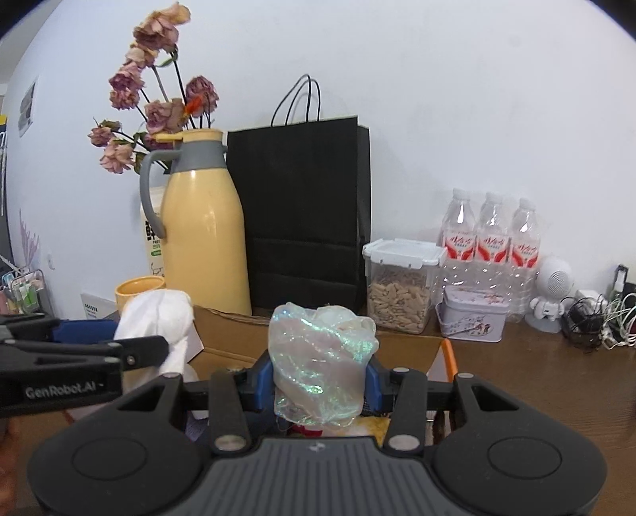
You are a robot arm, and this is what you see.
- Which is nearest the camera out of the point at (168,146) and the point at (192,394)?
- The point at (192,394).
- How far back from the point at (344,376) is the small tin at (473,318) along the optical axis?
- 28.1 cm.
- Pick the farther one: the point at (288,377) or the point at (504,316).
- The point at (504,316).
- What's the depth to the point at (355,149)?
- 39.4 cm.
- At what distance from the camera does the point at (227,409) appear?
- 7.0 cm.
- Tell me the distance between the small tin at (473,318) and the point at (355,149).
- 30.4 cm.
